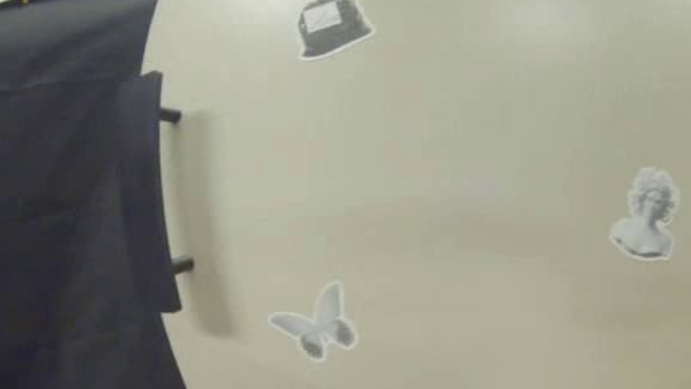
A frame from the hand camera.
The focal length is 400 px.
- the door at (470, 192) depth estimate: 16.4 cm
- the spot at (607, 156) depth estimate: 13.6 cm
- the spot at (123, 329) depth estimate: 77.9 cm
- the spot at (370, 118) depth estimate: 18.0 cm
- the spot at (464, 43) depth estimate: 15.7 cm
